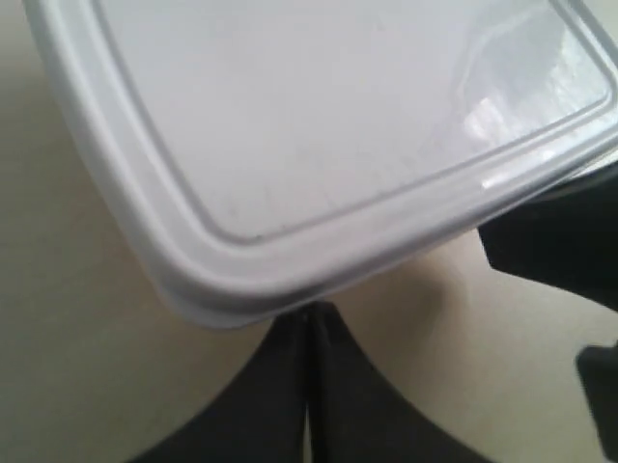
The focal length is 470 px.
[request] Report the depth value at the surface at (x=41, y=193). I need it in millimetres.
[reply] Roughly 160 millimetres.
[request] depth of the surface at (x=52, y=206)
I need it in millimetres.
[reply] Its depth is about 159 millimetres.
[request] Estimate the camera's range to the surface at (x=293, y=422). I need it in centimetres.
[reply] Estimated at 6.8 centimetres.
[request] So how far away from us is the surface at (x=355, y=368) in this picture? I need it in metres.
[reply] It's roughly 0.084 metres from the lens.
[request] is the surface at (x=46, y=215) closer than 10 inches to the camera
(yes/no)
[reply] Yes.
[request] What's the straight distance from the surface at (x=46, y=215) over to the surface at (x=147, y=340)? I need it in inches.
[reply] Around 2.1 inches, point to point.
